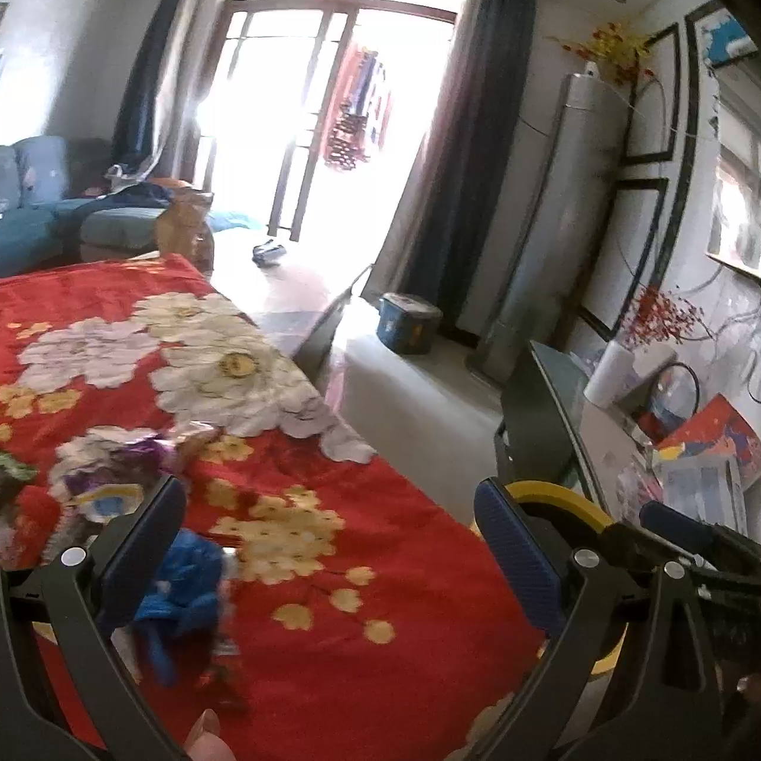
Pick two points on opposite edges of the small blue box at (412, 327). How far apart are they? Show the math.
Actual span ≈ 31.1 cm
Endpoints: (379, 320), (436, 332)
Apparent span = √((436 − 379)² + (332 − 320)²) = 58 px
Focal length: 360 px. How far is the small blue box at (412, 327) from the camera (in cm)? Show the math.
Depth = focal length × actual span / apparent span = 360 × 31.1 / 58 = 193.0 cm
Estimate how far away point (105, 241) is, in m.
1.508
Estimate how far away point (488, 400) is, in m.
1.662
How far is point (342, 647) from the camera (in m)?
0.157
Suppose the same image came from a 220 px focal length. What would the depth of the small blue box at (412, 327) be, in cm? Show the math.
Depth = focal length × actual span / apparent span = 220 × 31.1 / 58 = 118.0 cm
